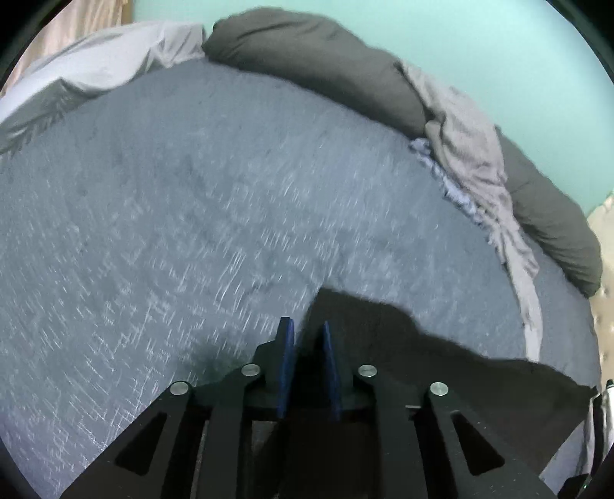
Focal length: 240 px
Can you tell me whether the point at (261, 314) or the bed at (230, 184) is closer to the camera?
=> point at (261, 314)
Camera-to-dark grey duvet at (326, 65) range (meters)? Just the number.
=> 0.41
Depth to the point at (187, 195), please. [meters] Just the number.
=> 0.21
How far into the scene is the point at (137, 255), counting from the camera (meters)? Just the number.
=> 0.16
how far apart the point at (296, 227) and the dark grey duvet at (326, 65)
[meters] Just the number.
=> 0.47
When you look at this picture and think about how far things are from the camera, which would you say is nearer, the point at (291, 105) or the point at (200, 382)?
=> point at (200, 382)
